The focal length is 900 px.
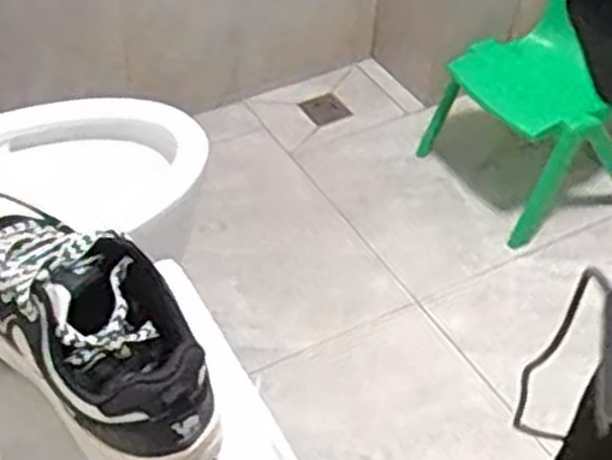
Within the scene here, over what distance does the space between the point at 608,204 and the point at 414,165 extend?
39.3 centimetres

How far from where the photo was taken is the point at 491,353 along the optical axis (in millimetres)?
1602

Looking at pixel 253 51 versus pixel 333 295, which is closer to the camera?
pixel 333 295

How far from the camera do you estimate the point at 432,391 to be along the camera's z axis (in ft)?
5.089

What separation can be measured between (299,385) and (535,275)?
0.518 meters

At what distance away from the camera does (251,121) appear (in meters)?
1.958

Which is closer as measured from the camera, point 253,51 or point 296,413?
point 296,413

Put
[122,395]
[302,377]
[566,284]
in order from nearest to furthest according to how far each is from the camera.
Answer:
[122,395] < [302,377] < [566,284]

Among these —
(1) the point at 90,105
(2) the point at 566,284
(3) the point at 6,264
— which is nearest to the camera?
(3) the point at 6,264

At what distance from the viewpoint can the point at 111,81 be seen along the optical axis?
1.722 meters

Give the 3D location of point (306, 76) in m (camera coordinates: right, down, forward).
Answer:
(0.000, -0.358, 2.088)

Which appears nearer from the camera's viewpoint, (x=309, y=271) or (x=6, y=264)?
(x=6, y=264)

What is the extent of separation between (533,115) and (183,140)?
67.3 centimetres

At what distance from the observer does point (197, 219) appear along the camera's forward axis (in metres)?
1.676

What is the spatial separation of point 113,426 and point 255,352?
1.065 metres

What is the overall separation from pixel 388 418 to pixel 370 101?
838 millimetres

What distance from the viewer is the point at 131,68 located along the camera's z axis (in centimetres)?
170.1

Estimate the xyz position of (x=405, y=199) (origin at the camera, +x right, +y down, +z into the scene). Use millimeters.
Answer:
(206, -64, 1875)

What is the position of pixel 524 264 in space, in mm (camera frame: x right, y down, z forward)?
(418, 65, 1757)

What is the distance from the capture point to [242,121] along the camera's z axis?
195.3 centimetres

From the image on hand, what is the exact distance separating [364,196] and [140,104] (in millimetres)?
642

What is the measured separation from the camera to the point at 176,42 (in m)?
1.737

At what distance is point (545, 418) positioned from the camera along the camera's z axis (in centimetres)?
144.6
